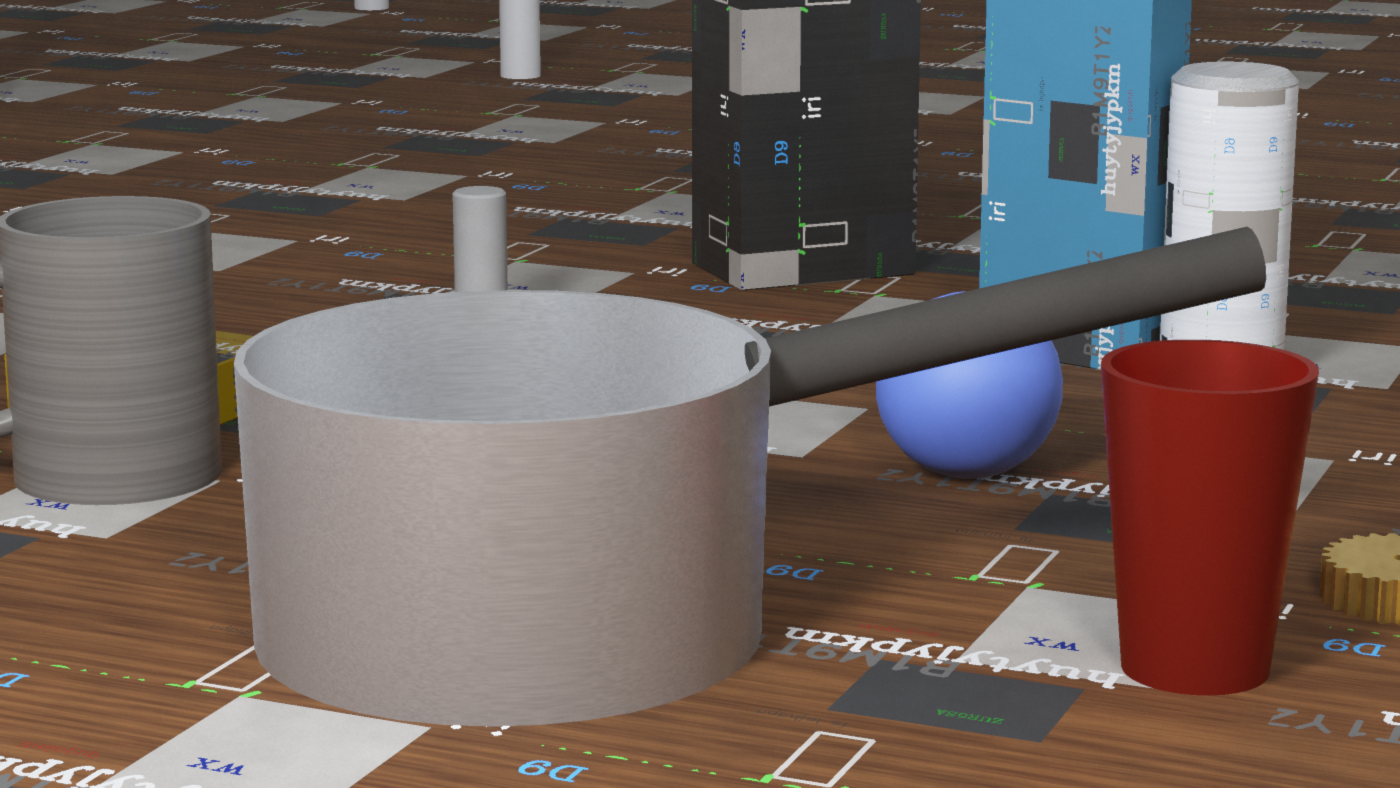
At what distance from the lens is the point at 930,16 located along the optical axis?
236.0cm

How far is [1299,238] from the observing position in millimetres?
1547

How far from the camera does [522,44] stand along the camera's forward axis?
6.724ft

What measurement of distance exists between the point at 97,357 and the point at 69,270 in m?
0.034

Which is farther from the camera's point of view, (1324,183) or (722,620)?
(1324,183)

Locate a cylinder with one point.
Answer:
(480, 239)

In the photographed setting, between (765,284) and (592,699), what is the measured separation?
57.3cm

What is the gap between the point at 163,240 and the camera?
1.078 metres

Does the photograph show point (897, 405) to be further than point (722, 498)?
Yes

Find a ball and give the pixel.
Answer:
(975, 411)

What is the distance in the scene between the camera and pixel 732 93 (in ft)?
4.640

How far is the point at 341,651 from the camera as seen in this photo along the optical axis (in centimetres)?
88.8

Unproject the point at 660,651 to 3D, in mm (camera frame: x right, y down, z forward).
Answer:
(-12, 78, 891)

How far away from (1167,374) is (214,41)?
1421 millimetres

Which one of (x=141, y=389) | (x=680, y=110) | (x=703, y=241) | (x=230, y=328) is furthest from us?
(x=680, y=110)

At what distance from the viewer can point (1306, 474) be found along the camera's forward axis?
3.713 feet

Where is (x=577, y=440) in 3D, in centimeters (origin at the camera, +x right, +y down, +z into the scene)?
(-3.6, 1.4, 85.8)

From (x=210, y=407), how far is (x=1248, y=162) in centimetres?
44.0

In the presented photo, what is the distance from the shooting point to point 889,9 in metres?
1.422
